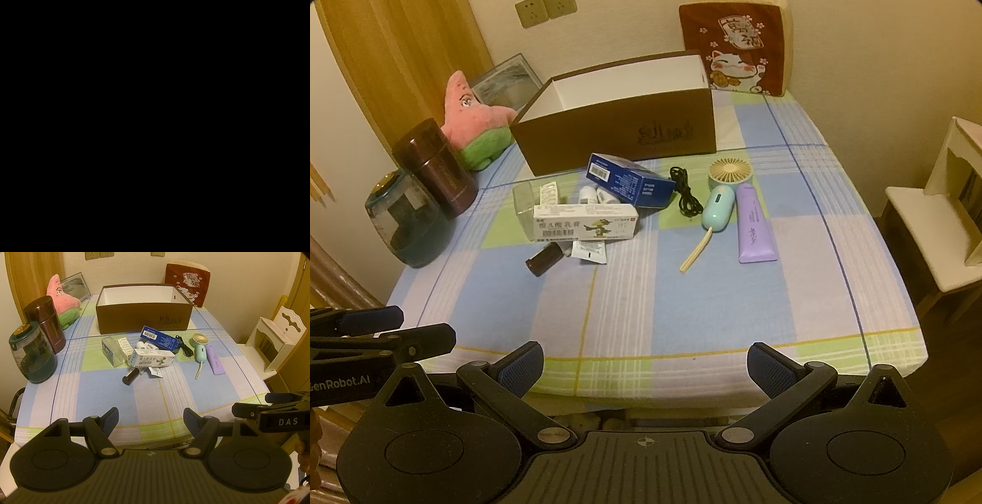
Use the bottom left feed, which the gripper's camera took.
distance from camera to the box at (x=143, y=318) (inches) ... 19
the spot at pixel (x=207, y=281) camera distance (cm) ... 59
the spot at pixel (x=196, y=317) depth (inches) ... 25
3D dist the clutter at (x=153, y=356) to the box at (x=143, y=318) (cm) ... 20
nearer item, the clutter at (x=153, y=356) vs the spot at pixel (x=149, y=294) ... clutter at (x=153, y=356)
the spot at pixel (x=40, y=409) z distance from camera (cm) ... 30
